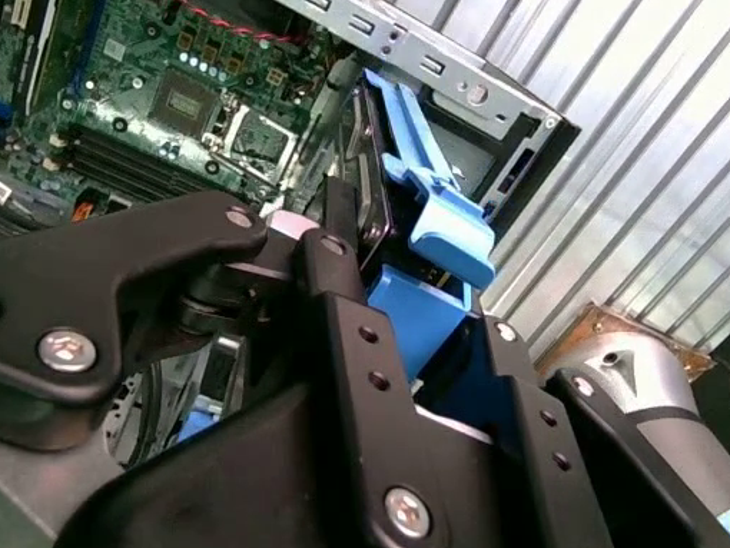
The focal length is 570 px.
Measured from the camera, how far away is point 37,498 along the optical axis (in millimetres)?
59

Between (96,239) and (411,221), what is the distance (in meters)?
0.081

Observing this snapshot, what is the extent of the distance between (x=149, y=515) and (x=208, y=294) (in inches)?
2.15

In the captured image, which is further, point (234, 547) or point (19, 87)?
point (19, 87)

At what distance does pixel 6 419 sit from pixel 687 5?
50.1 centimetres

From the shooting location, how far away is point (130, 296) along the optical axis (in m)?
0.084

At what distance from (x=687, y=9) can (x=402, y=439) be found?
0.471m

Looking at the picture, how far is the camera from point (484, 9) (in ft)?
1.357

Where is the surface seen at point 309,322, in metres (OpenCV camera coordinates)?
(-0.009, 0.008, 0.095)

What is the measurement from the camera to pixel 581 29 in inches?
16.73

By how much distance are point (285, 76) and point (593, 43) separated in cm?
23.1

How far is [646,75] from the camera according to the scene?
0.445m

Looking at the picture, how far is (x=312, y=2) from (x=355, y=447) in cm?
22.8

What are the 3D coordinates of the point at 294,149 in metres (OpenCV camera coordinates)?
(-0.055, -0.096, 0.435)

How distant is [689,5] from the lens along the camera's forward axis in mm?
422

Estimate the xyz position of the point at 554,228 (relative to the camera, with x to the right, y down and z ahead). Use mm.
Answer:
(166, -40, 506)

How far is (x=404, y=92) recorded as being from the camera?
0.233 m

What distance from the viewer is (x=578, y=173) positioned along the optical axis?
0.481 meters

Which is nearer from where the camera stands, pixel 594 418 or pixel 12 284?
pixel 12 284

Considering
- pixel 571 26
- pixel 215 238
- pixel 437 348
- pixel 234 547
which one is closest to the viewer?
pixel 234 547

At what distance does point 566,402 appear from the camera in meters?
0.115

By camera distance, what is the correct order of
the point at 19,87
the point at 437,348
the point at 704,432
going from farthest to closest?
the point at 704,432 → the point at 19,87 → the point at 437,348

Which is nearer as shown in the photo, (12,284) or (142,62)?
(12,284)
